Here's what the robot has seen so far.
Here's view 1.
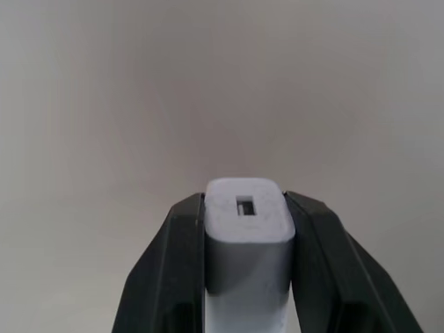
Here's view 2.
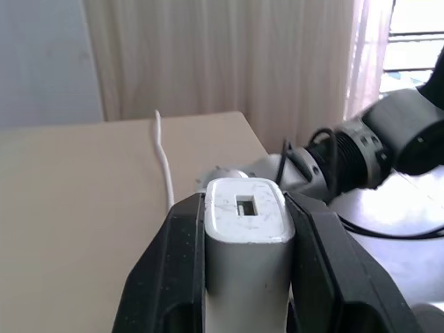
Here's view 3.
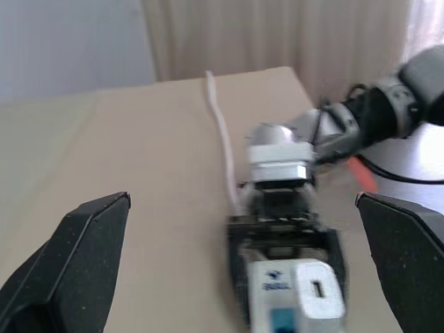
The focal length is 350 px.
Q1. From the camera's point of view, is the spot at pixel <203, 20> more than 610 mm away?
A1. yes

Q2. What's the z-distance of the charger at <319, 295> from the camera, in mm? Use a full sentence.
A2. Looking through the camera, the charger at <319, 295> is about 205 mm away.

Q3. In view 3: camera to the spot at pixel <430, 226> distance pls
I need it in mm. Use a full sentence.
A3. The distance from the camera to the spot at pixel <430, 226> is 73 mm.

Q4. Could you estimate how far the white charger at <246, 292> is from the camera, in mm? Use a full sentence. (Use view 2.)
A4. The z-distance from the camera to the white charger at <246, 292> is 84 mm.

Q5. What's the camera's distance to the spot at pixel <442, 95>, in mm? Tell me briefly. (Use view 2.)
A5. The spot at pixel <442, 95> sits 293 mm from the camera.

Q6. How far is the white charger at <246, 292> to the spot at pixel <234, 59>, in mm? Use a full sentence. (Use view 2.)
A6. The 3D distance between the white charger at <246, 292> and the spot at pixel <234, 59> comes to 1290 mm.

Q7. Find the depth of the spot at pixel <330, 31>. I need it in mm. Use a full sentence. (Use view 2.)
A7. The depth at the spot at pixel <330, 31> is 1354 mm.

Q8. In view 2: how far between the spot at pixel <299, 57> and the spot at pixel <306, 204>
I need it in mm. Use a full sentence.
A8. The actual distance between the spot at pixel <299, 57> and the spot at pixel <306, 204> is close to 1361 mm.

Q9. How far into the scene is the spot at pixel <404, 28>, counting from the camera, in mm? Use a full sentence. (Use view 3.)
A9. The depth at the spot at pixel <404, 28> is 1364 mm.

